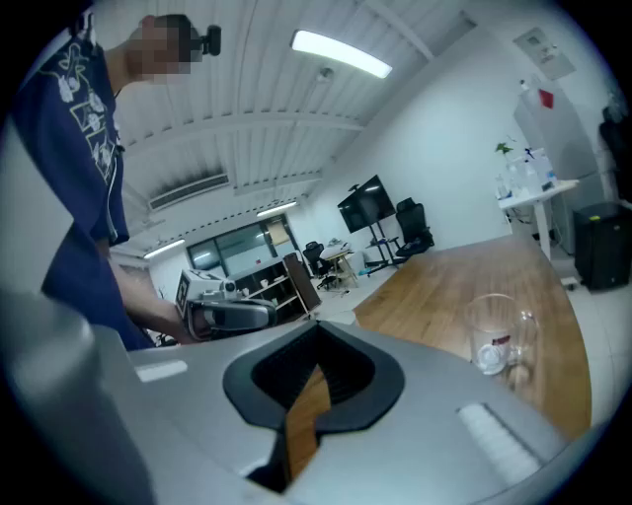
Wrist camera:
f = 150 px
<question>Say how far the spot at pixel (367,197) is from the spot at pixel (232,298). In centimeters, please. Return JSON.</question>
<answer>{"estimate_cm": 283}</answer>
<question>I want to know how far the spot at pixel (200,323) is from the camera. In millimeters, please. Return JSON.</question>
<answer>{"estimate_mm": 161}</answer>
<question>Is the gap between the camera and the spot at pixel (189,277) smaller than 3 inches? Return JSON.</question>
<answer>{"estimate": false}</answer>
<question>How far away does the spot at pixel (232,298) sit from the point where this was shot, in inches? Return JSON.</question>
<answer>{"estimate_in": 8}</answer>
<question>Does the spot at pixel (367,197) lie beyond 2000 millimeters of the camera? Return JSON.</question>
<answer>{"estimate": true}</answer>
